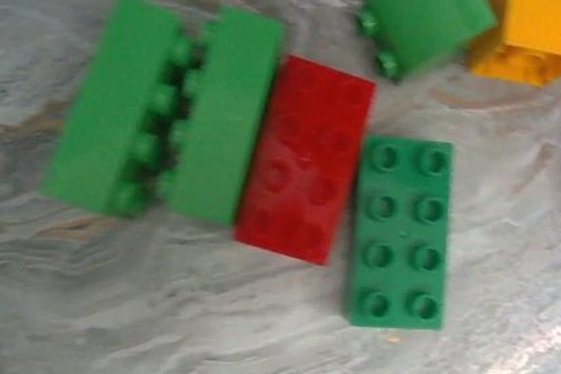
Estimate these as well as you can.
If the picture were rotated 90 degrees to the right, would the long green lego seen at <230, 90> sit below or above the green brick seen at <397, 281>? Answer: above
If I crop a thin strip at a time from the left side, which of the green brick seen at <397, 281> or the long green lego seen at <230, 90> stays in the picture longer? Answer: the green brick
